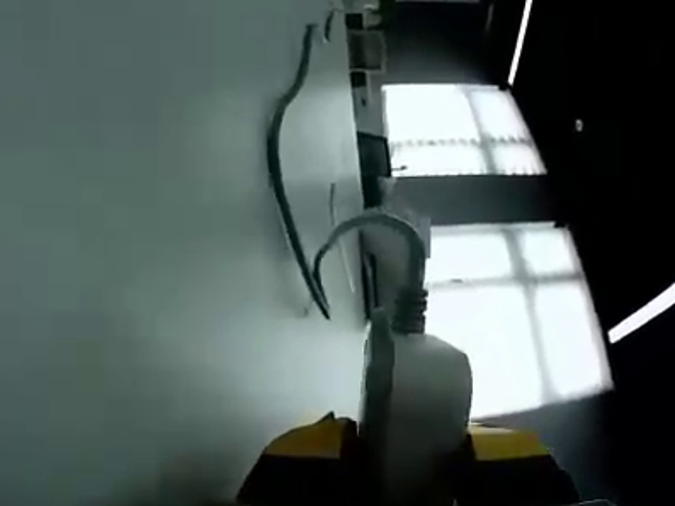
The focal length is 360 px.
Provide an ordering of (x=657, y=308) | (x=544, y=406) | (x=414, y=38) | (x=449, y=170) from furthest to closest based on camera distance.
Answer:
(x=414, y=38), (x=449, y=170), (x=544, y=406), (x=657, y=308)

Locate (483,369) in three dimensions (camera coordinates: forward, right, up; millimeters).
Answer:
(2492, 1105, -908)

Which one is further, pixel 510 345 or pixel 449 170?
pixel 449 170

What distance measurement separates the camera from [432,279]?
114.81 inches

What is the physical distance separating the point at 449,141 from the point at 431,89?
3.490 ft

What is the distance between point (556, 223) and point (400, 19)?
4.449 m

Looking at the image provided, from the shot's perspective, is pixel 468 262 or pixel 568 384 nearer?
pixel 568 384

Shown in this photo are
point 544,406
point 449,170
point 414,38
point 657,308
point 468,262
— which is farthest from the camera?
point 414,38

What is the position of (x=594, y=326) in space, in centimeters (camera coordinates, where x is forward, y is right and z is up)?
(246.5, 219.1, -65.1)

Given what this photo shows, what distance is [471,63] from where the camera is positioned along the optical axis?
14.668ft

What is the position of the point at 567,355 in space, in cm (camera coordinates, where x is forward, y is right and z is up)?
(240.7, 185.1, -85.8)

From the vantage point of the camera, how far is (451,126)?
3835 millimetres

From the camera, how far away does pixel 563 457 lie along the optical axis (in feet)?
6.668

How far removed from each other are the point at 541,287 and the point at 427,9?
487.6cm

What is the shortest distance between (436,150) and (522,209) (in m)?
1.148

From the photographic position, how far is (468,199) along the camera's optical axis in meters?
3.244

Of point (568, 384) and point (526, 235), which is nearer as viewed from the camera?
point (568, 384)

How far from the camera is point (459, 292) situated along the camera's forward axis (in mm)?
2825

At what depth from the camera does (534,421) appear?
2.221 meters

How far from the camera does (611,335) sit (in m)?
2.083

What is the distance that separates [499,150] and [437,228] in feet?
4.439

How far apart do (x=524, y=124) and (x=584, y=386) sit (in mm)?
3083

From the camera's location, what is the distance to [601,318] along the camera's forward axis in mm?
2421
